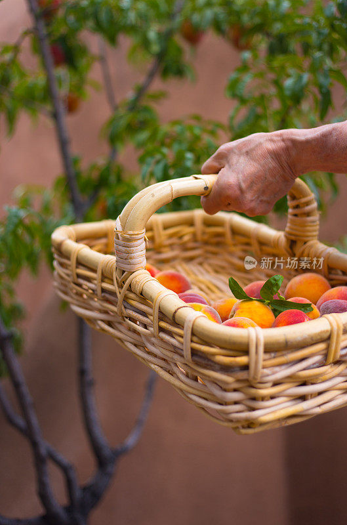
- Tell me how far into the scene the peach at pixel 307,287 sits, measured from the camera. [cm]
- Around 95.4 centimetres.
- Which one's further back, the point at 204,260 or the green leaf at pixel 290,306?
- The point at 204,260.
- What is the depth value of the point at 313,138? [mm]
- Around 862 millimetres.
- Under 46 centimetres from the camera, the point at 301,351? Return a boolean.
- False
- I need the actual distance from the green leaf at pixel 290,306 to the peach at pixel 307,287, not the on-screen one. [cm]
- Around 12.9 centimetres.
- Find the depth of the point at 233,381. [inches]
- Around 27.5 inches.
